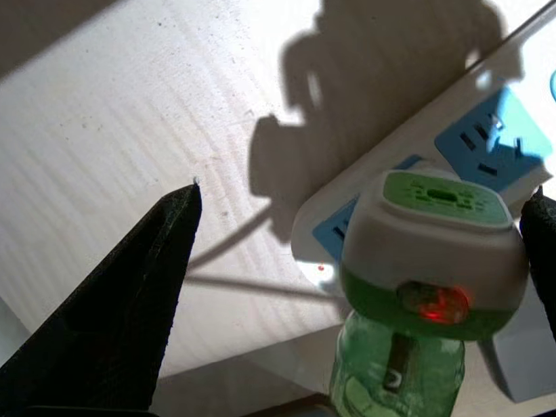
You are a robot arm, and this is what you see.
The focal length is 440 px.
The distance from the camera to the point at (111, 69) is 23 cm.
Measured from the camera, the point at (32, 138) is 25 cm away.
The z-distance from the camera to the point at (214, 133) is 23 cm.
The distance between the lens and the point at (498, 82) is 16 cm.
